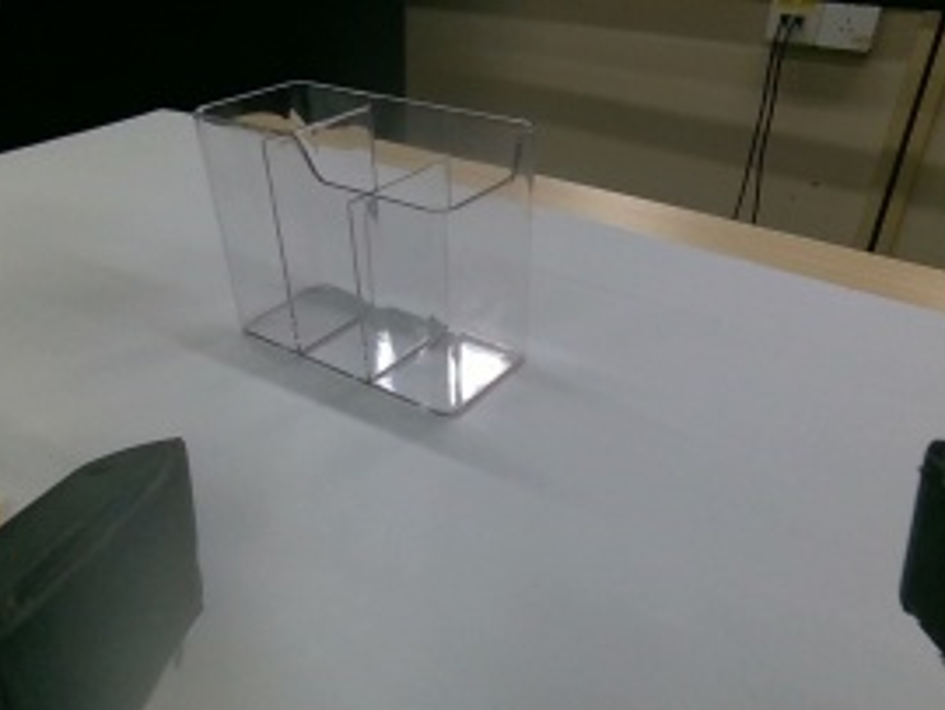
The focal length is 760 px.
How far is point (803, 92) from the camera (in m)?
1.33
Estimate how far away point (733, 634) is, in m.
0.22
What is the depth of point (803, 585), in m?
0.23
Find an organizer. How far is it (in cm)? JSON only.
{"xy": [383, 274], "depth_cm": 27.7}
